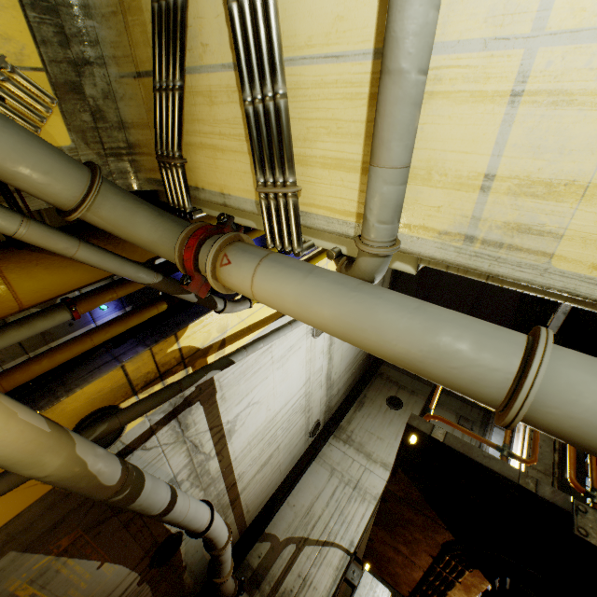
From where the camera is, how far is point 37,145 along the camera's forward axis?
2.53 metres

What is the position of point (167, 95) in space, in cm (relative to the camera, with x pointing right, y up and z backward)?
(-126, 195, -287)

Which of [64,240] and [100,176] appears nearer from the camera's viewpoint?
[100,176]

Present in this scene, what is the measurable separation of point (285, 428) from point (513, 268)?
1007cm

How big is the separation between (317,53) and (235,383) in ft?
21.6

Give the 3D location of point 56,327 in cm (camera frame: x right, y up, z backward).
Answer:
(-334, -41, -412)

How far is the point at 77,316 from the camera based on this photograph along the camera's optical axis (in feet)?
12.7

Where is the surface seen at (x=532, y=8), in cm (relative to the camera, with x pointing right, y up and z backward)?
(106, 132, -136)

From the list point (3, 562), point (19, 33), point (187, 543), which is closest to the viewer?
point (19, 33)

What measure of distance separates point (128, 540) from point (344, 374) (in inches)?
387

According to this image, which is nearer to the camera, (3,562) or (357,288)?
(357,288)

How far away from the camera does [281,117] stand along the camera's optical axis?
2.20 metres

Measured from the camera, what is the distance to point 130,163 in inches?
146

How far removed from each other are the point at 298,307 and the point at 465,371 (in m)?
1.22

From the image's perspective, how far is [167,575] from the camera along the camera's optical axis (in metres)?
7.57

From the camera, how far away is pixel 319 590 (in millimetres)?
9492

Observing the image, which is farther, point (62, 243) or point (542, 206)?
point (62, 243)

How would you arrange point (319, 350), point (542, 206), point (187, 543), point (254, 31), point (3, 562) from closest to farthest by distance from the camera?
point (542, 206) → point (254, 31) → point (3, 562) → point (187, 543) → point (319, 350)

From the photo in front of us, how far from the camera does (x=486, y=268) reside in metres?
1.95

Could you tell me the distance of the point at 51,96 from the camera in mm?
2939

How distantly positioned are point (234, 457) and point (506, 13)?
942cm

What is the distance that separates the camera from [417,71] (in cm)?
153

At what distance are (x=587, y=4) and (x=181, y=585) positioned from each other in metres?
12.4
